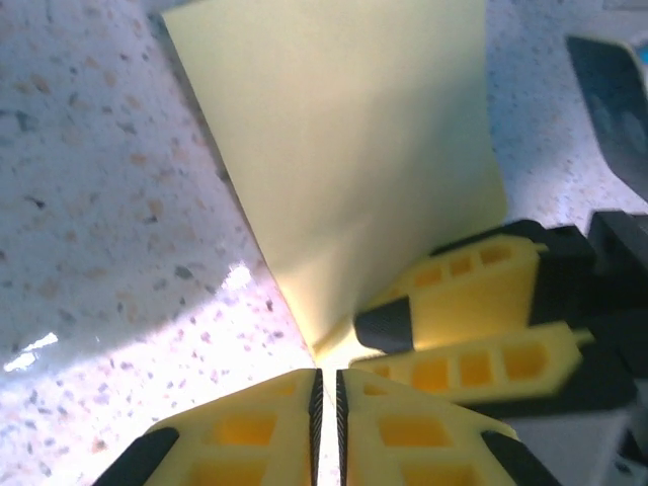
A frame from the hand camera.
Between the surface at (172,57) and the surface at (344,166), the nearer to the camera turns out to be the surface at (172,57).
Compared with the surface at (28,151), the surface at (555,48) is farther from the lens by 7.9 cm.
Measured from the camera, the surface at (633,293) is 10.6 cm away.
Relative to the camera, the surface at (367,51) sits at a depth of 10.6 cm.
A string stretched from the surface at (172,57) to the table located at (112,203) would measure 3.3 cm.
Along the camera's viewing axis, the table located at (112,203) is 8.5 cm out.
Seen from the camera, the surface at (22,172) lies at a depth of 7.4 cm.
